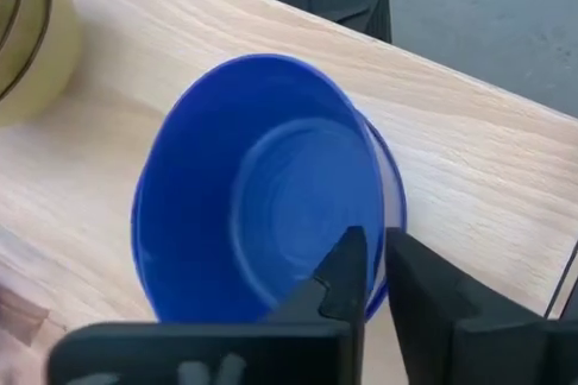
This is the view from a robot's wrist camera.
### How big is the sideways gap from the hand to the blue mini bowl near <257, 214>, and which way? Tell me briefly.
It comes to 4.3 centimeters left.

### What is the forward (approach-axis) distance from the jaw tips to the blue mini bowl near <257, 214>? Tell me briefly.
4.6 centimeters along the approach axis.

